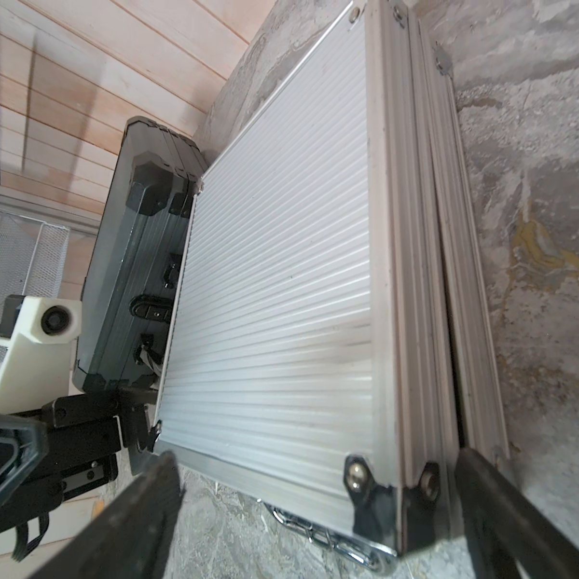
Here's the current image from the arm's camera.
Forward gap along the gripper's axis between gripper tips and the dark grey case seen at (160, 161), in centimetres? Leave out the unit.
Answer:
30.6
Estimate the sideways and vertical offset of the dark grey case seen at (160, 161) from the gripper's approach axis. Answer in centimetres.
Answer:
left: 17.6, up: 4.4
